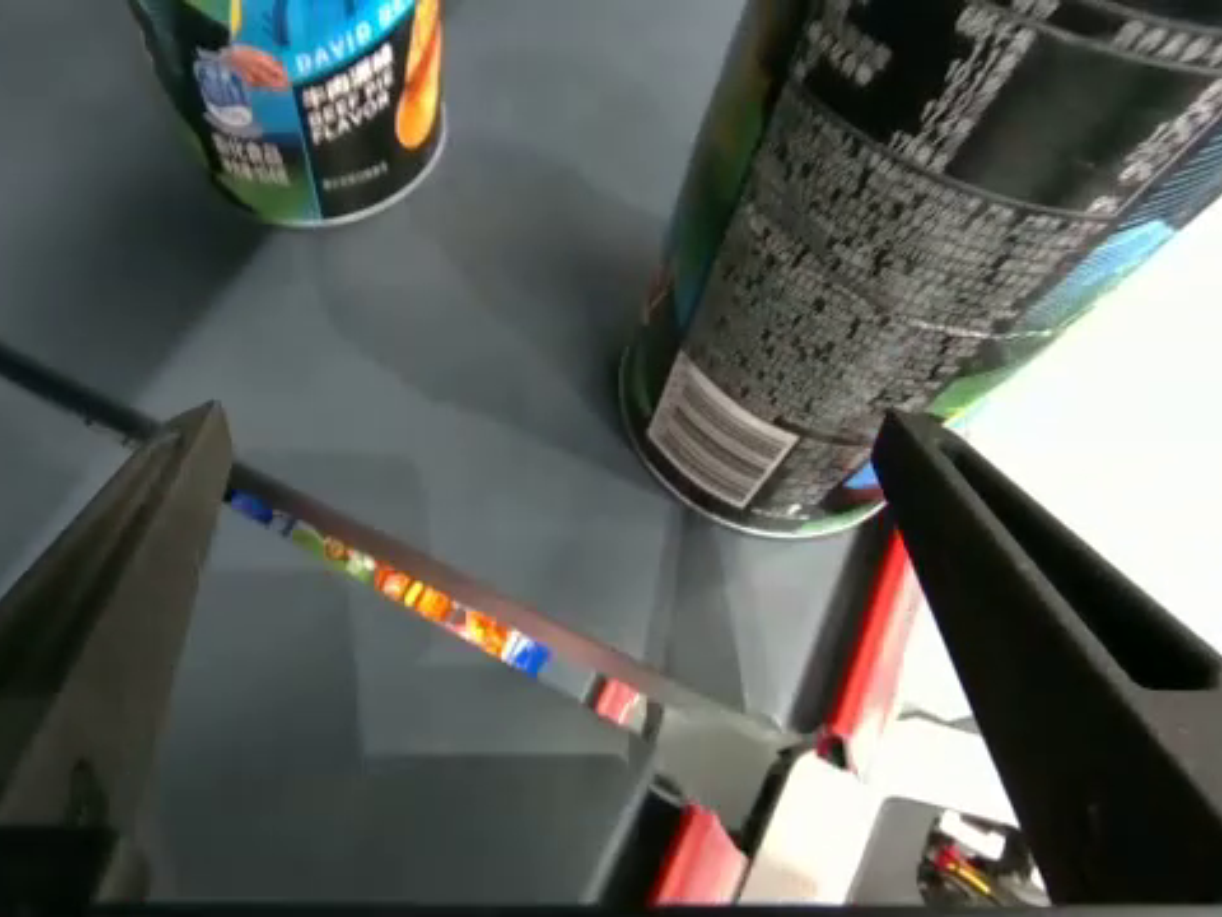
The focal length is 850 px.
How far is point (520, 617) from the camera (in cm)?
17.3
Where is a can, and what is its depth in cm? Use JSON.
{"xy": [301, 77], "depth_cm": 17.0}
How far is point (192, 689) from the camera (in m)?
0.167
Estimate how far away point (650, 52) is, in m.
0.241
